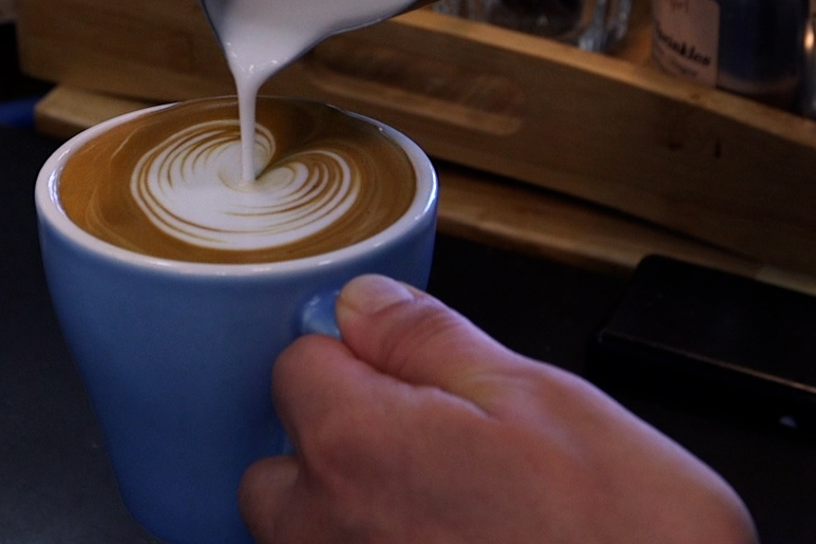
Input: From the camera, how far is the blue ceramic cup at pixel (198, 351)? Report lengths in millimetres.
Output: That's 595 millimetres.
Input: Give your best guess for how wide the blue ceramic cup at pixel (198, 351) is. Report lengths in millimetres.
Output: It measures about 106 millimetres.
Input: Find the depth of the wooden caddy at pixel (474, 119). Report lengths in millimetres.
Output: 785 millimetres or so.
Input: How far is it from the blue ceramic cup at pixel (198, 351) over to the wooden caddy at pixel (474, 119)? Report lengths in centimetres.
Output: Just about 21.2 centimetres.
